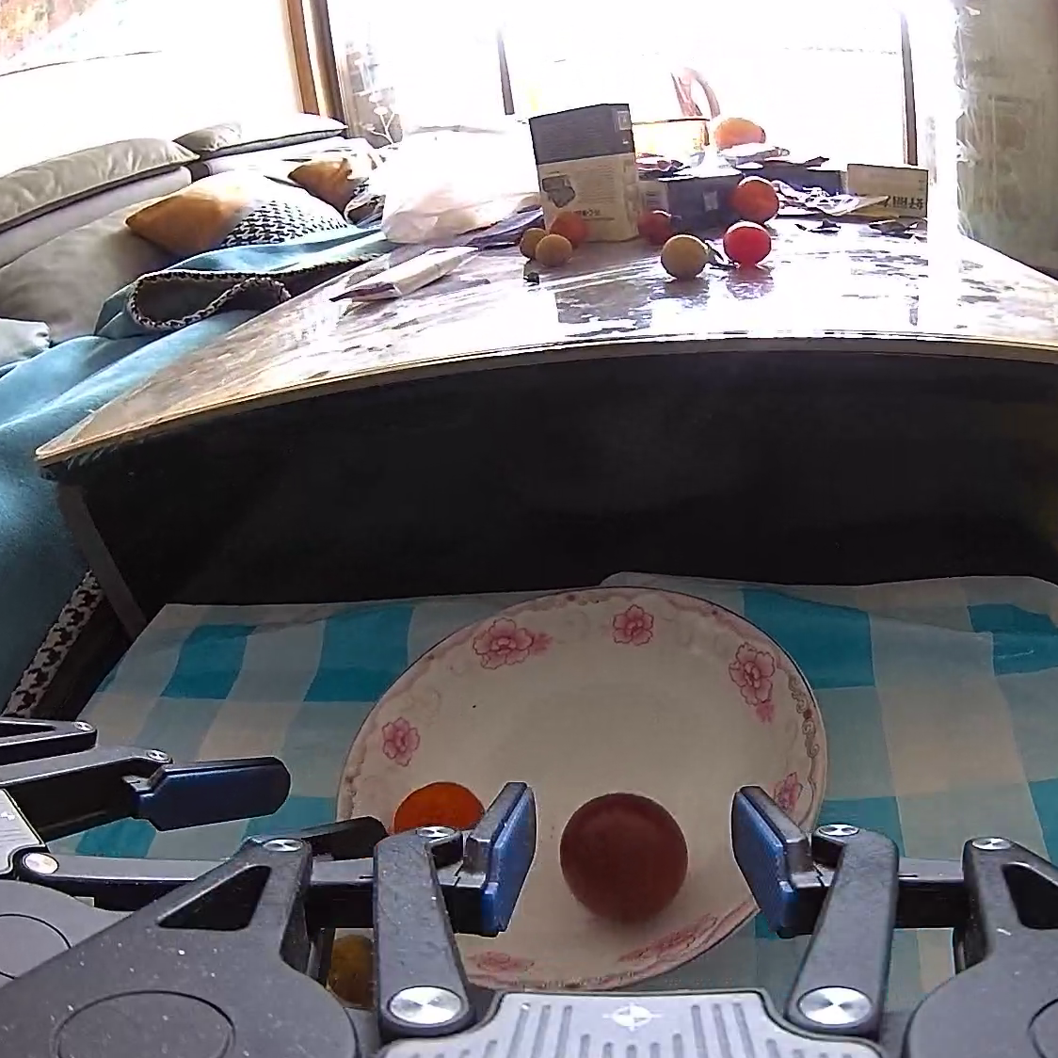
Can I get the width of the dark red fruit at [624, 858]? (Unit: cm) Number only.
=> 4.3
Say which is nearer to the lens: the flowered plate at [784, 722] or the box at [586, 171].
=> flowered plate
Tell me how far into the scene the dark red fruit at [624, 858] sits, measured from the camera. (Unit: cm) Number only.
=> 20.5
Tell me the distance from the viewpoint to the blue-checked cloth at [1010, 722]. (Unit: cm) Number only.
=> 25.8
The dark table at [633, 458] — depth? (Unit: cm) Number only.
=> 29.5
